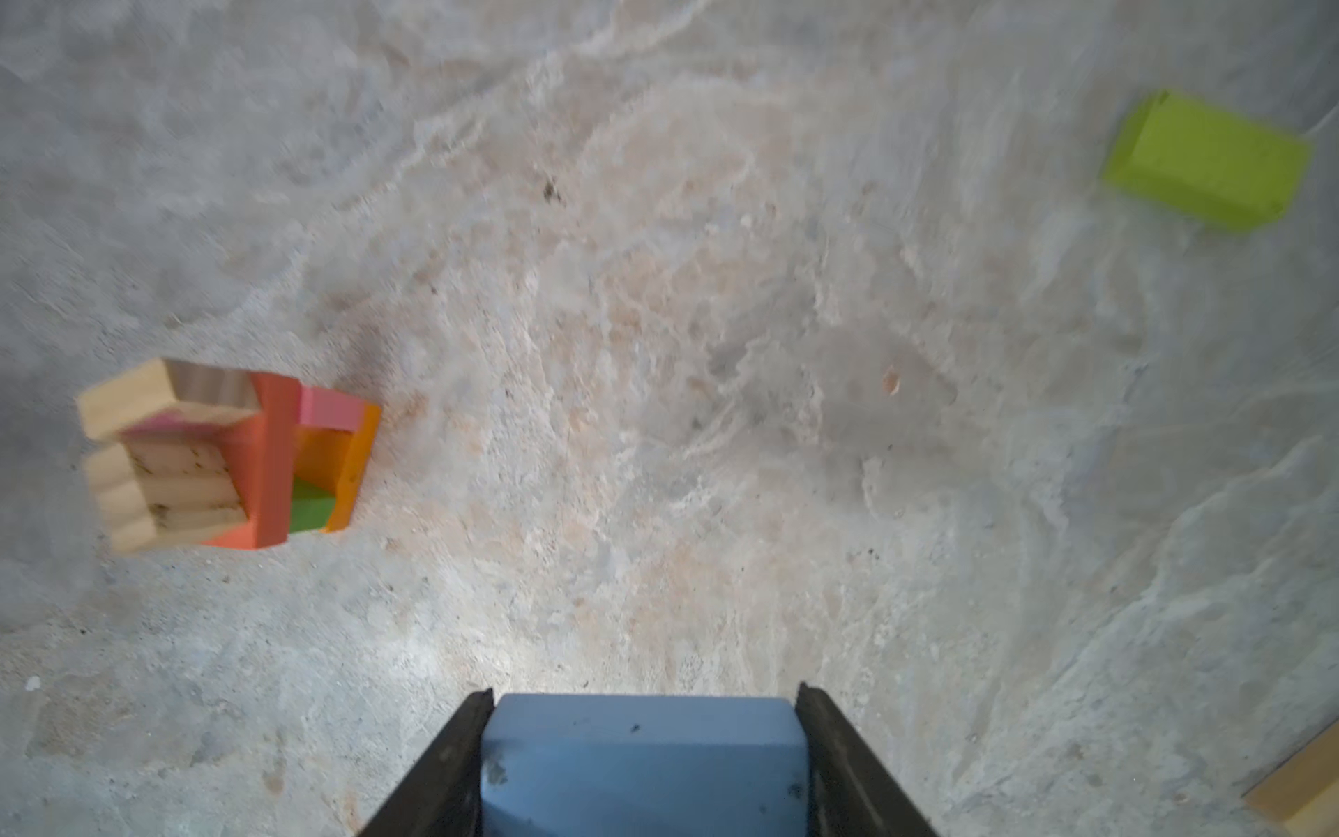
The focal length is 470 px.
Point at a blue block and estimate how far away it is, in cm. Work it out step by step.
Position in the image: (597, 765)
Opposite edges: (482, 765), (807, 765)
Span in the image = 807 - 482 = 325 px
Physical span ≈ 5.0 cm
Distance = focal length · physical span / span in the image = 470 · 5.0 / 325 = 7.2 cm
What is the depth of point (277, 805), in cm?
23.0
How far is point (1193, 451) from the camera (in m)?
0.199
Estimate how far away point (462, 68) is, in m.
0.226
